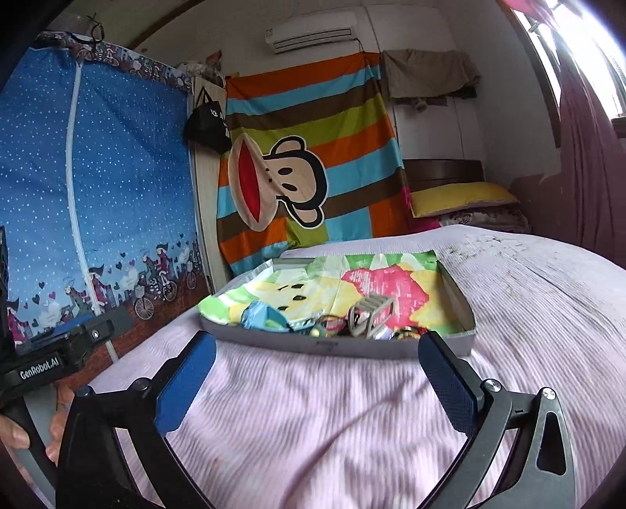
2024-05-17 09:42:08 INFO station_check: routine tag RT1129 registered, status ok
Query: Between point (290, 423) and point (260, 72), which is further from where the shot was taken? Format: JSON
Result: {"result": "point (260, 72)"}
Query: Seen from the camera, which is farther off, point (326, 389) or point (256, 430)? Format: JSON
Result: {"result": "point (326, 389)"}
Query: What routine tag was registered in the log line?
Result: The registered routine tag was RT1129.
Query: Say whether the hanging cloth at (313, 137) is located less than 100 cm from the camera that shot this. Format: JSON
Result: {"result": false}
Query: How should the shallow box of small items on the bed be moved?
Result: Keep it level so nothing spills.
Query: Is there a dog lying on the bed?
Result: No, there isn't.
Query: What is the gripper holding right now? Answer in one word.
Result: Nothing
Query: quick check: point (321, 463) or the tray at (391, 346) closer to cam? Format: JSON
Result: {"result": "point (321, 463)"}
